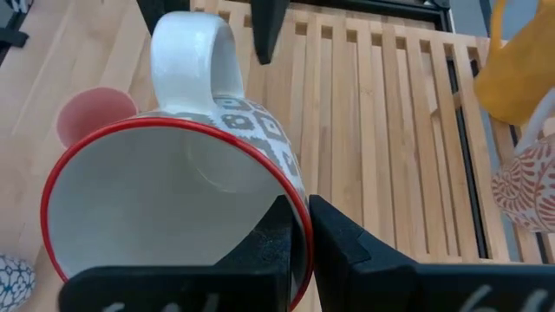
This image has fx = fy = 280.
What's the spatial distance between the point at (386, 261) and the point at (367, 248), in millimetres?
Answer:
approximately 7mm
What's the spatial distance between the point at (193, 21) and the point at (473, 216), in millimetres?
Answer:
approximately 269mm
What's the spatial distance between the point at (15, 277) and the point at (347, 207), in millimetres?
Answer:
approximately 355mm
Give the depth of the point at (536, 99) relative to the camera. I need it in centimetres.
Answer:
approximately 23.3cm
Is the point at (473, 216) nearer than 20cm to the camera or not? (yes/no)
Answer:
no
